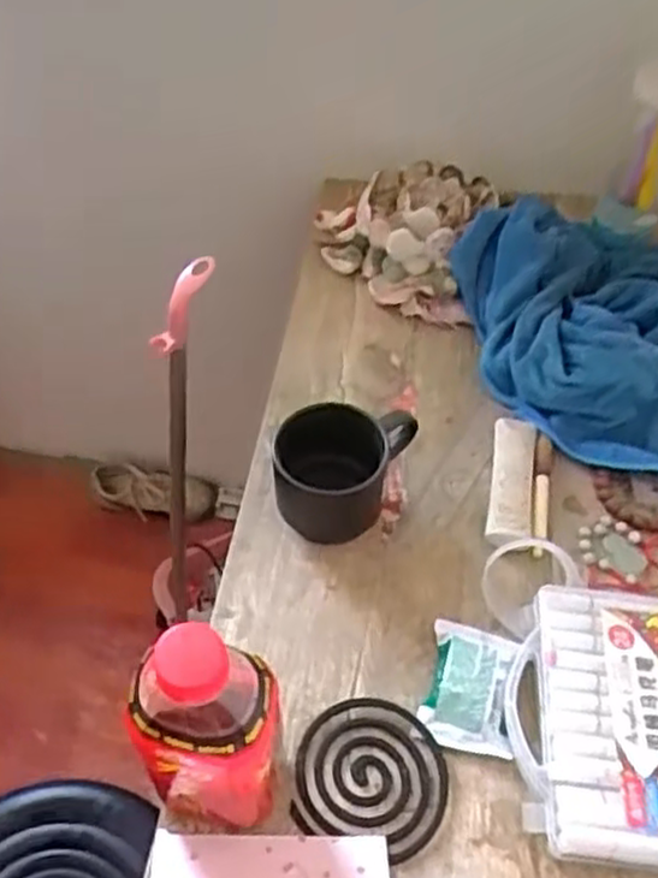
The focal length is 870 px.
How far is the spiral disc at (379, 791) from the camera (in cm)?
62.9
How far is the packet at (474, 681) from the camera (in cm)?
64.4
